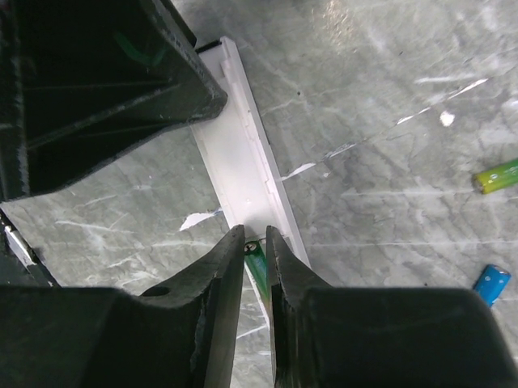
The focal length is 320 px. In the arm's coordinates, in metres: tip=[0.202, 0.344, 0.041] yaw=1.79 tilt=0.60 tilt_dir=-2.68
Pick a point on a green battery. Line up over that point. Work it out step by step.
Green battery: pixel (500, 177)
Where the gripper would land: (255, 227)
Error right in the picture ~ 0.110 m
Error up in the picture ~ 0.026 m
Picture right, in the arm's axes = (cos(yaw), sin(yaw)) = (cos(1.79), sin(1.79)) = (-0.217, 0.976)
Picture up, in the arm's axes = (-sin(yaw), cos(yaw)) = (-0.976, -0.217)
Move = error right * picture right + error up * picture up = 0.110 * (-0.217, 0.976) + 0.026 * (-0.976, -0.217) = (-0.049, 0.102) m
Target = tip + move = (0.202, 0.344) + (-0.049, 0.102) = (0.153, 0.446) m
Distance to move = sqrt((-0.049)**2 + 0.102**2) = 0.113 m
Already lined up (within 0.02 m)? 0.113 >= 0.02, so no
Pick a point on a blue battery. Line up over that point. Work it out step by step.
Blue battery: pixel (495, 278)
Where the gripper would land: (255, 227)
Error right in the picture ~ 0.119 m
Error up in the picture ~ -0.027 m
Picture right, in the arm's axes = (cos(yaw), sin(yaw)) = (cos(1.79), sin(1.79)) = (-0.217, 0.976)
Picture up, in the arm's axes = (-sin(yaw), cos(yaw)) = (-0.976, -0.217)
Move = error right * picture right + error up * picture up = 0.119 * (-0.217, 0.976) + (-0.027) * (-0.976, -0.217) = (0.001, 0.122) m
Target = tip + move = (0.202, 0.344) + (0.001, 0.122) = (0.203, 0.466) m
Distance to move = sqrt(0.001**2 + 0.122**2) = 0.122 m
Already lined up (within 0.02 m)? 0.122 >= 0.02, so no
